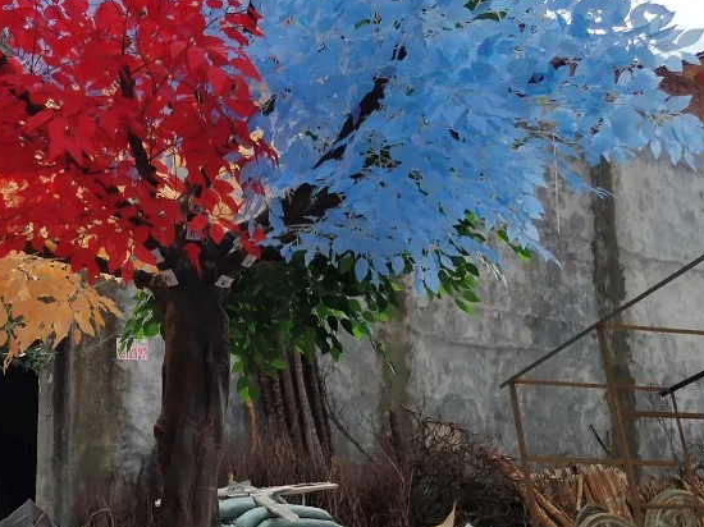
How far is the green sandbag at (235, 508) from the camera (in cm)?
1021.1
